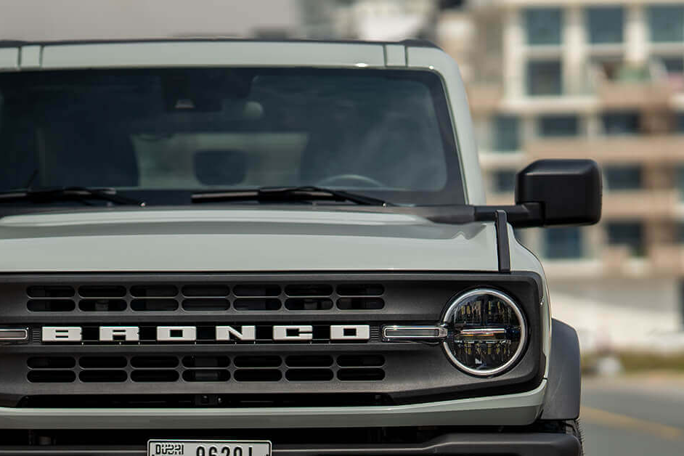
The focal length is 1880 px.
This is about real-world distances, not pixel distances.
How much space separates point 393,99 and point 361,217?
0.98 meters

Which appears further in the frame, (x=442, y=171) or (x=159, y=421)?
(x=442, y=171)

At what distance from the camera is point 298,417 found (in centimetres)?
583

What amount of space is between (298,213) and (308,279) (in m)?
0.78

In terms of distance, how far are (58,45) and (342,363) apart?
2.38 meters

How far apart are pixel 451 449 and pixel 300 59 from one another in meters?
2.27

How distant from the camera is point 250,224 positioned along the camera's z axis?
20.9 feet

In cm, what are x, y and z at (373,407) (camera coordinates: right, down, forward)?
(10, 56, 588)

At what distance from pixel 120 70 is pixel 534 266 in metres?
2.22

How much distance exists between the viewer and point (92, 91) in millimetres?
7485

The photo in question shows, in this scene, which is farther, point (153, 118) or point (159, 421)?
point (153, 118)

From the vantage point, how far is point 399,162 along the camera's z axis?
7303 millimetres

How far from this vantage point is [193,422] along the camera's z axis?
19.2 feet

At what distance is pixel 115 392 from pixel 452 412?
1.06 meters

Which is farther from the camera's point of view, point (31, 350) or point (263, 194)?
point (263, 194)

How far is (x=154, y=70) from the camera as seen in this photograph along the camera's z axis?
7582 mm

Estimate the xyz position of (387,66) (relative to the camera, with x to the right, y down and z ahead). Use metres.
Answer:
(0.18, -0.65, 7.63)

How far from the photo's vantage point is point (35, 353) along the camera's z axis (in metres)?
5.85

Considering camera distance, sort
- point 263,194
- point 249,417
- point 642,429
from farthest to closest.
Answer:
point 642,429
point 263,194
point 249,417

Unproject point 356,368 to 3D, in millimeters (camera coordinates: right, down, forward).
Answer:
(47, 443, 5932)

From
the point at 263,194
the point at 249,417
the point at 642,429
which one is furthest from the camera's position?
the point at 642,429

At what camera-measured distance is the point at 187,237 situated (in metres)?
6.10

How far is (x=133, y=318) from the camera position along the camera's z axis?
5885 millimetres
